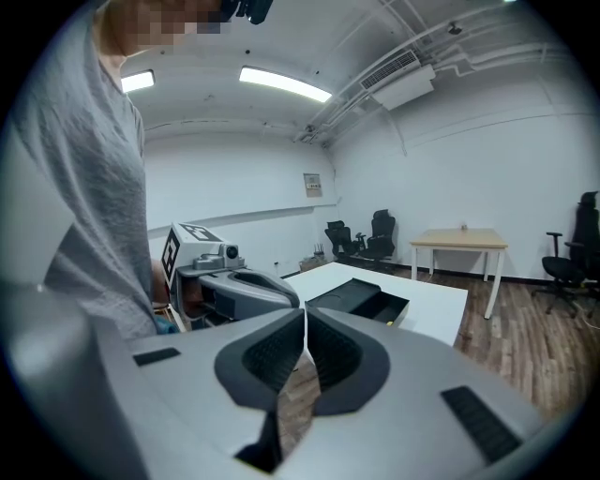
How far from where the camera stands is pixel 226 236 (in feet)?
7.133

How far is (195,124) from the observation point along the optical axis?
1.563 m

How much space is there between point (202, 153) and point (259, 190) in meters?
1.183

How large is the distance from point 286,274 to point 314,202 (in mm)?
1615

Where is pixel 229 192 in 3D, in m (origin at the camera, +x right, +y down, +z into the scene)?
(-1.209, -0.774, 2.134)

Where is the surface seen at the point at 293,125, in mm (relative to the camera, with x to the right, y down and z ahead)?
(-156, -2140, 2230)

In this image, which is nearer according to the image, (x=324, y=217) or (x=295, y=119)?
(x=295, y=119)

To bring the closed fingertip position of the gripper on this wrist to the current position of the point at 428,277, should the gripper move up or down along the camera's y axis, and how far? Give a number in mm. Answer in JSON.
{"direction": "down", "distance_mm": 508}

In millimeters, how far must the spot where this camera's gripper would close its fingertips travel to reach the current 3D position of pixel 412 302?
570

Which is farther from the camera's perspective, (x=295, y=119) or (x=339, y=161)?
(x=339, y=161)

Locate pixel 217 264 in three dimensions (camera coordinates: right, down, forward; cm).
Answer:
(-10.3, 3.1, 15.7)

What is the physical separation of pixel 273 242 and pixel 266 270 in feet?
1.767

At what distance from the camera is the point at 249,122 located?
1855 millimetres

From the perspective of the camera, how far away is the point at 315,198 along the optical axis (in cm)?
297.3

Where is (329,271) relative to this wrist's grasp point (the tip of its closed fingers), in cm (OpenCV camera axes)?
(19.3, 16.6, 83.5)

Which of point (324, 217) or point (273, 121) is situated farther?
point (324, 217)

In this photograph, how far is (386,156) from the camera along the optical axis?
201.5 centimetres

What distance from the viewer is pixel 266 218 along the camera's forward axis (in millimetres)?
2506

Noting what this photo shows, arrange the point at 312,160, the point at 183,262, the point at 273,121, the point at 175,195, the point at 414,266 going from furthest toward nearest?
1. the point at 312,160
2. the point at 273,121
3. the point at 175,195
4. the point at 414,266
5. the point at 183,262

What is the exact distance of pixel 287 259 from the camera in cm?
275.6

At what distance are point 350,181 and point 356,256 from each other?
5.259 feet

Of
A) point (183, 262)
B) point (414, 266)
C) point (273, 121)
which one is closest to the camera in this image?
point (183, 262)

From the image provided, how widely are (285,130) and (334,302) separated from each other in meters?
3.096

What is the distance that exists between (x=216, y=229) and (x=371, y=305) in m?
2.361

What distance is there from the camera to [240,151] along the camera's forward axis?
2175mm

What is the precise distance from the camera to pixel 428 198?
5.314 feet

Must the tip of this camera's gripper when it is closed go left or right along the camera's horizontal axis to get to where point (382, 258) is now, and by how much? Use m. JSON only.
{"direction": "right", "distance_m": 1.288}
